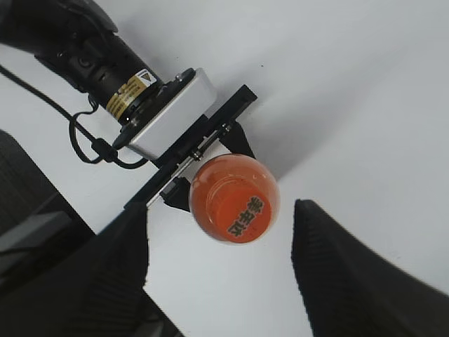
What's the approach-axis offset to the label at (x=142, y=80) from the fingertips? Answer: Around 0.198 metres forward.
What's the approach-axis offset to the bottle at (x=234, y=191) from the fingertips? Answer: Around 0.047 metres forward.
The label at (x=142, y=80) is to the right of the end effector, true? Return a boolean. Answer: false
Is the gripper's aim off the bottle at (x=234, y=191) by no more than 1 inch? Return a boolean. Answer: true
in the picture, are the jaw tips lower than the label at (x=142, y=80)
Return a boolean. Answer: True.
